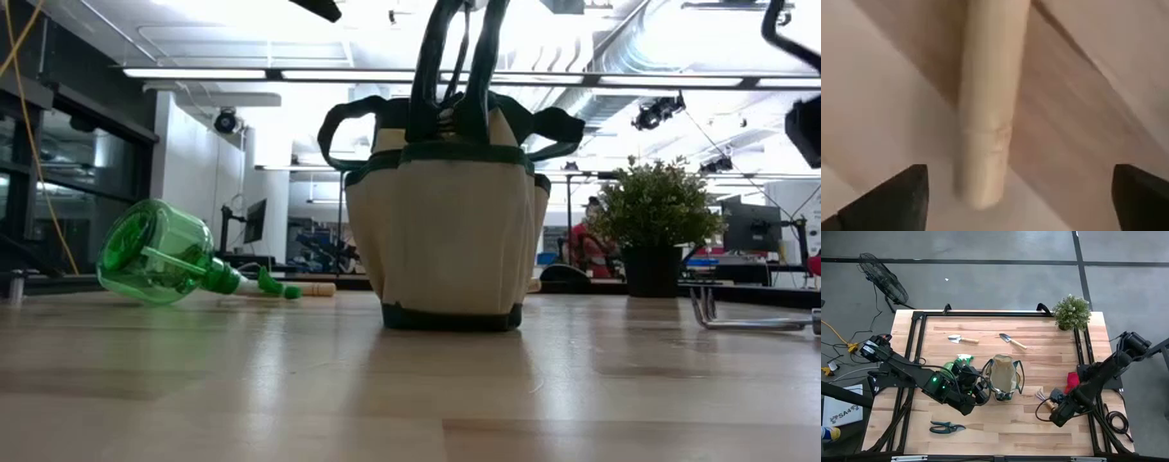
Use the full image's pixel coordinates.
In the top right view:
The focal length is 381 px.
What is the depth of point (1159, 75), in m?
0.123
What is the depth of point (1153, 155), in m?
0.134
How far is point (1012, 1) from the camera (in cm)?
10.7
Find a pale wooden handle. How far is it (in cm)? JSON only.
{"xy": [997, 66], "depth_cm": 11.2}
